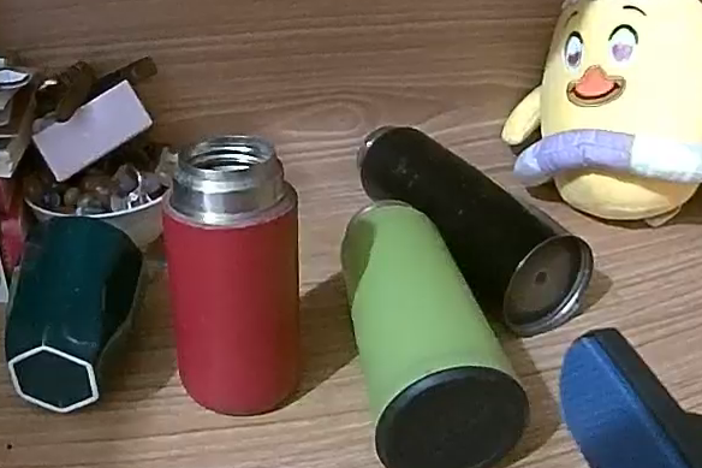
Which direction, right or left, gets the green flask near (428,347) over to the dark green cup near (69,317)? Left.
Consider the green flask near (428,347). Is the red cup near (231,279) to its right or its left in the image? Left.
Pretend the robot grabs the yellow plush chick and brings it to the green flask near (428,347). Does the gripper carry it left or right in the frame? Left.
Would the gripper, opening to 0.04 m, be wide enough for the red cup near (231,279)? No.
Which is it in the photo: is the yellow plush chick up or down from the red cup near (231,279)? Up.
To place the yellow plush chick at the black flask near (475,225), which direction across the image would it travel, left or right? Left.
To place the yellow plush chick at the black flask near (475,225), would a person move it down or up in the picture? Down.
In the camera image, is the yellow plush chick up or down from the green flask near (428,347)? Up.
